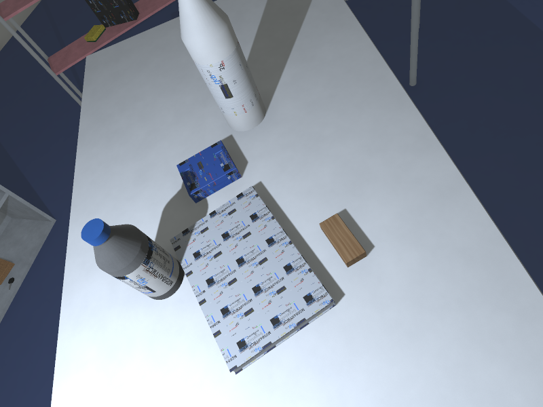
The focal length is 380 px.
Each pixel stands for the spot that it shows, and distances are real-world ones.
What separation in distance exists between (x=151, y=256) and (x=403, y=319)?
12.72 inches

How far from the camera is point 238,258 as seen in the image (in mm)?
532

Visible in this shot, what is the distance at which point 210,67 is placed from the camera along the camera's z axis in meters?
0.57

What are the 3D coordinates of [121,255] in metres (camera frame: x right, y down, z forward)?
(-0.181, 0.063, 0.457)

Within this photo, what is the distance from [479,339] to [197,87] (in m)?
0.67

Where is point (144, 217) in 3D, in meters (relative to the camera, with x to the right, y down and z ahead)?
(-0.218, 0.024, 0.648)

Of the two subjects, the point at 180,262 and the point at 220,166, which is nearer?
the point at 180,262

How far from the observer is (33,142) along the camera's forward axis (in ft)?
7.37

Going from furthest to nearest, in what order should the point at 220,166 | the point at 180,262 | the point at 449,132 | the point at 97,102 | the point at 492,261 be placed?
the point at 449,132
the point at 97,102
the point at 220,166
the point at 180,262
the point at 492,261

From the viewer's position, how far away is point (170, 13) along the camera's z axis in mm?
2581

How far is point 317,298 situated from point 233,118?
0.35m

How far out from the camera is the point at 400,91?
0.63 meters

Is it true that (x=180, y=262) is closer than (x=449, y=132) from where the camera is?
Yes

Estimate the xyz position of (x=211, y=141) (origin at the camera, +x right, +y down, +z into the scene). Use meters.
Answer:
(-0.111, -0.114, 0.698)

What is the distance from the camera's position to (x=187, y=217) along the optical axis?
62.2cm

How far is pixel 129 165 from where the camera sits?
728mm

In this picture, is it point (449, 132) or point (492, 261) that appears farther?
point (449, 132)

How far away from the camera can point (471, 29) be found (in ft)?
5.66

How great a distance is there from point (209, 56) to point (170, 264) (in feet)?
1.00

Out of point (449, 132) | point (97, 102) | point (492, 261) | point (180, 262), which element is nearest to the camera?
point (492, 261)

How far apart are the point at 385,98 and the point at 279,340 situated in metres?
0.42

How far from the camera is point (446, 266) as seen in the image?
46.7cm

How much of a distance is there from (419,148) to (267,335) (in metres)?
0.35
